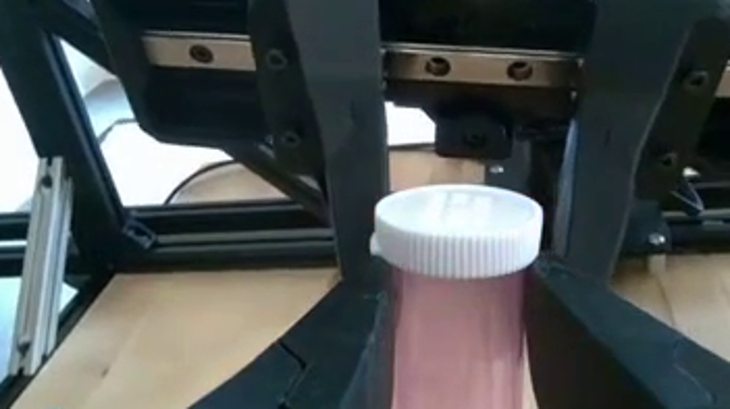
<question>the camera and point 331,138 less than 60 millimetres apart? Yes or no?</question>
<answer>no</answer>
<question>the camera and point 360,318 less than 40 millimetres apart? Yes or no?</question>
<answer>no</answer>
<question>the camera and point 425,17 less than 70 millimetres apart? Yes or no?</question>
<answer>no</answer>
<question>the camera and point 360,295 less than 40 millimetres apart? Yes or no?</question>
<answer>no</answer>
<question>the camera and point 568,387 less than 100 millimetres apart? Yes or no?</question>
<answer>yes</answer>
